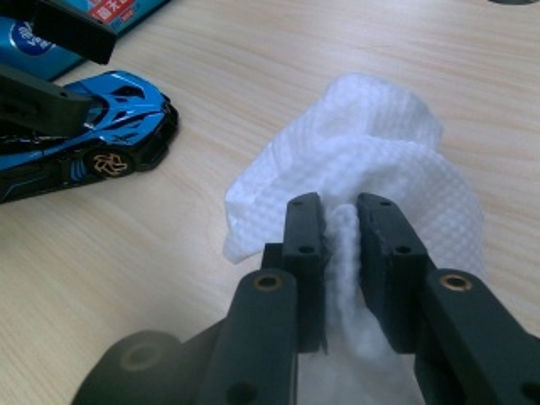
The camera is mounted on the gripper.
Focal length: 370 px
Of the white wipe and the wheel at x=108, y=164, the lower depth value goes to the white wipe.
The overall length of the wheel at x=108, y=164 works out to 1 in.
